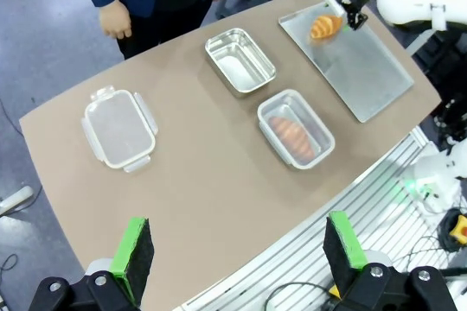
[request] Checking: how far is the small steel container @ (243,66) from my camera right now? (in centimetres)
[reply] 84.8 cm.
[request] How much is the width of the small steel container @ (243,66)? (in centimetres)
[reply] 18.1 cm.
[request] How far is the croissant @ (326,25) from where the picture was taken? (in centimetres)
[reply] 90.7 cm.
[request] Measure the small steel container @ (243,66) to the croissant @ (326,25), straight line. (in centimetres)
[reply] 30.6 cm.
